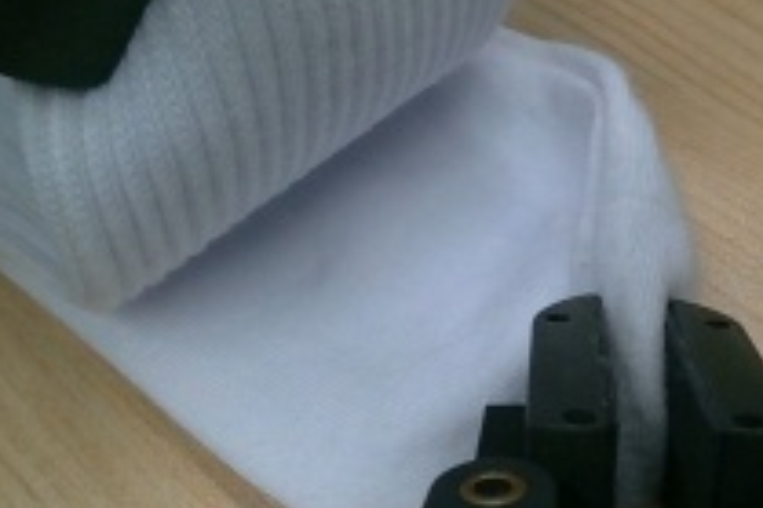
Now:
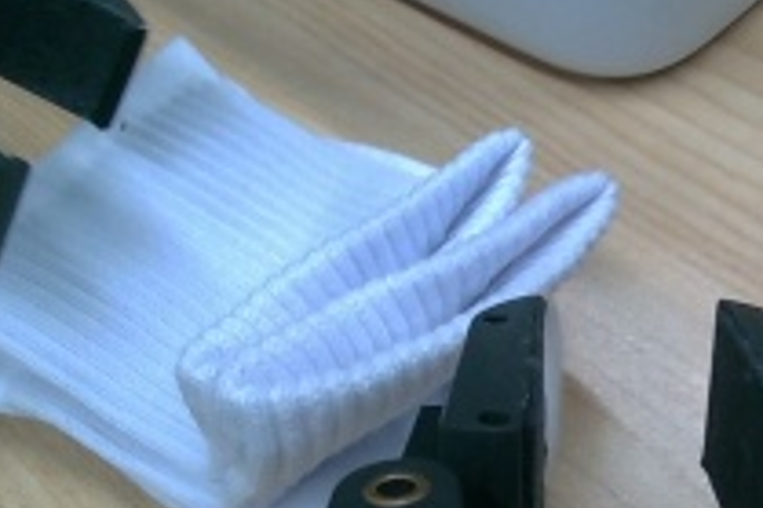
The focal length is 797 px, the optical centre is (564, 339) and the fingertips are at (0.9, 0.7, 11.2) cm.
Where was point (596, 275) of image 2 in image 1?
[709, 176]
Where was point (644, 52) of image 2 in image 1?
out of view
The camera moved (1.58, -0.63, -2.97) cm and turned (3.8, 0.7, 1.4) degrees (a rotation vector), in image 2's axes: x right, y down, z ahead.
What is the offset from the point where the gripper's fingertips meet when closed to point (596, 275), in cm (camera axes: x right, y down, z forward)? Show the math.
Same point in image 1: (709, 176)
Lens distortion: small
Corrected for the turn = (709, 176) rotated by (-3.8, -0.7, -1.4) degrees = (694, 227)
Shift in x = 694 - 596 = 98 px
Pixels from centre = 694 - 564 = 130 px
Depth = (focal length · move right - pixels from centre · move ahead) / shift = (797 · 1.58 - 130 · (-2.97)) / 98 = (1259.26 - (-386.1)) / 98 = 1645.36 / 98 = 16.8 cm
Right of the camera = (x - centre x) · depth / focal length = (596 - 564) · 16.8 / 797 = 0.7 cm
Down from the camera = (y - centre y) · depth / focal length = (275 - 339) · 16.8 / 797 = -1.3 cm
From the fingertips = (right, down, depth) - fingertips = (0.7, -1.3, 16.8) - (0.9, 0.7, 11.2) = (-0.2, -2.0, 5.6) cm
Is that point where the fingertips would close? no
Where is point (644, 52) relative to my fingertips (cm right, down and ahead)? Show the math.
Same point in image 1: out of view, so can't triangulate
Depth ≈ 19.0 cm
Right of the camera = (x - centre x) · depth / focal length = (644 - 564) · 19.0 / 797 = 1.9 cm
Down from the camera = (y - centre y) · depth / focal length = (52 - 339) · 19.0 / 797 = -6.8 cm
From the fingertips = (right, down, depth) - fingertips = (1.9, -6.8, 19.0) - (0.9, 0.7, 11.2) = (1.0, -7.5, 7.8) cm
Is that point where the fingertips would close? no
